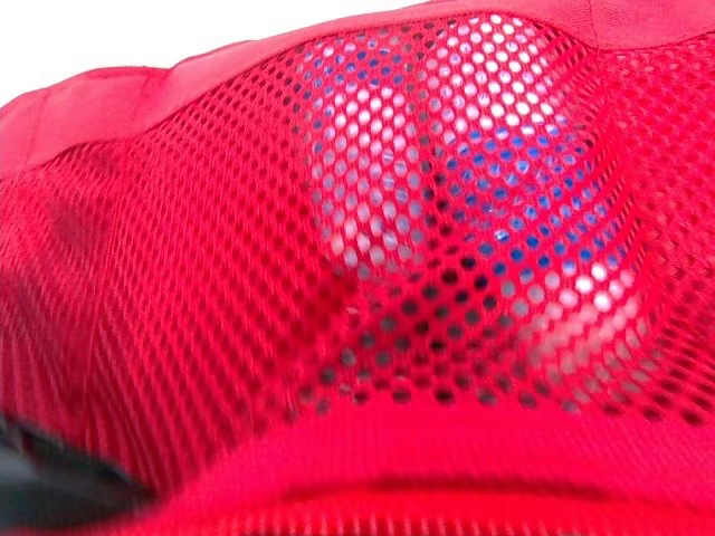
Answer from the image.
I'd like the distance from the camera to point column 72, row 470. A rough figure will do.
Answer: 73 millimetres.
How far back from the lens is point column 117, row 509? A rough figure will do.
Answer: 73 millimetres.
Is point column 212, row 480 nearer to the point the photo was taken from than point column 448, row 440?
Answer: No.
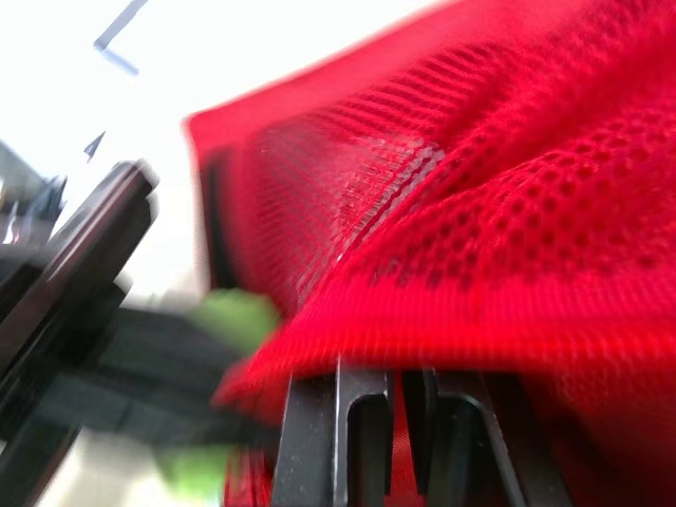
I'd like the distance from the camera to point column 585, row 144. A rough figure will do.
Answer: 73 millimetres.
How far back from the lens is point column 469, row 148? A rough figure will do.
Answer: 83 millimetres.
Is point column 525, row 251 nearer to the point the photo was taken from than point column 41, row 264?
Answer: Yes.
